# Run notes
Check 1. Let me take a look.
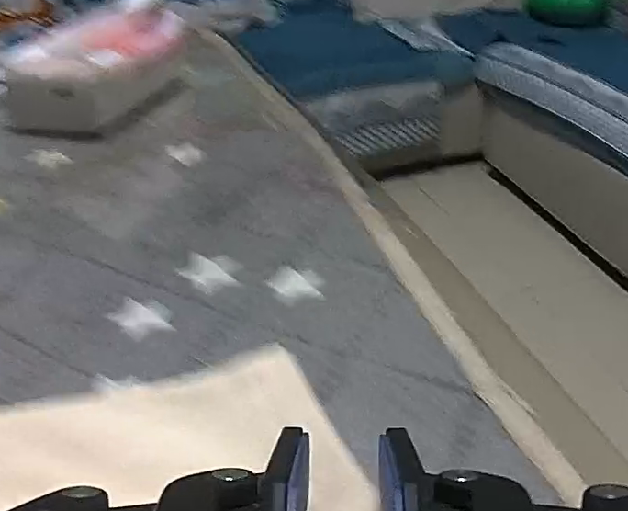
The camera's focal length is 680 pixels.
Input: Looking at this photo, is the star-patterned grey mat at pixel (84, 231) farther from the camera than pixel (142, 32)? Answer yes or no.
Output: no
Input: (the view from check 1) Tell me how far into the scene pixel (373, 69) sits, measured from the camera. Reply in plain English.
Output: Roughly 164.5 cm from the viewpoint.
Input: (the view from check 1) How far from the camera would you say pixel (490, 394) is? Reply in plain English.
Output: Approximately 22.5 cm.
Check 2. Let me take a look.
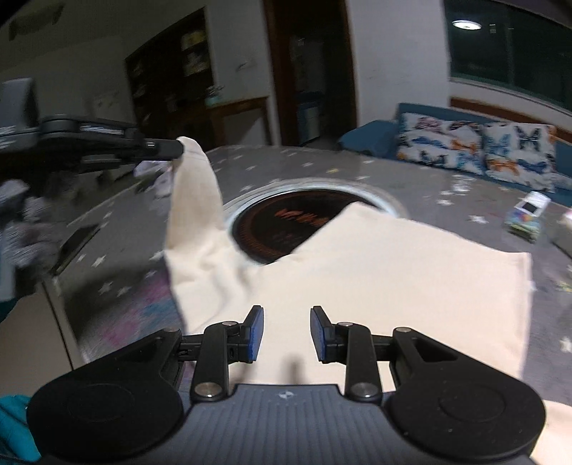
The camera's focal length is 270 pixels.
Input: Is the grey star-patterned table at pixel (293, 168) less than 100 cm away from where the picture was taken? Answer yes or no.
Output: yes
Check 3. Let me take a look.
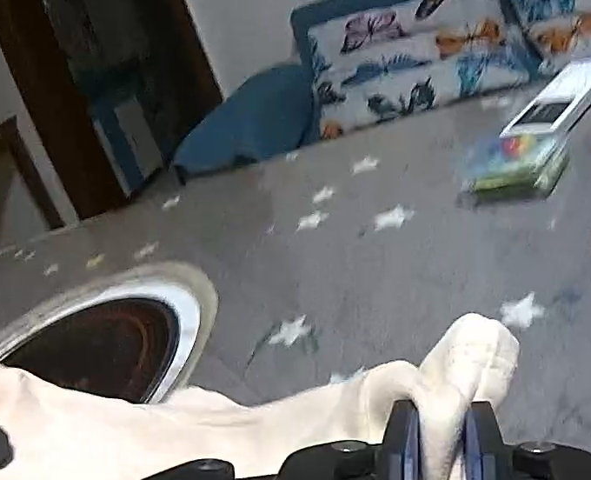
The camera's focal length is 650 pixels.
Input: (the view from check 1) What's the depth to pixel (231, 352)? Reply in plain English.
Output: Somewhere near 24.8 cm.
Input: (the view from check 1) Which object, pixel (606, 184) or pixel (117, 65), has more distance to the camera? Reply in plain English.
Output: My answer is pixel (606, 184).
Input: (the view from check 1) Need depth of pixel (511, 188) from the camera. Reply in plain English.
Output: Looks like 174.0 cm.
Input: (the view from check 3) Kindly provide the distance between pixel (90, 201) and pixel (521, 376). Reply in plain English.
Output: About 272.3 cm, straight-line.
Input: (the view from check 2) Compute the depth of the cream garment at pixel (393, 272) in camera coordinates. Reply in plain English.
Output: Estimated at 27.2 cm.
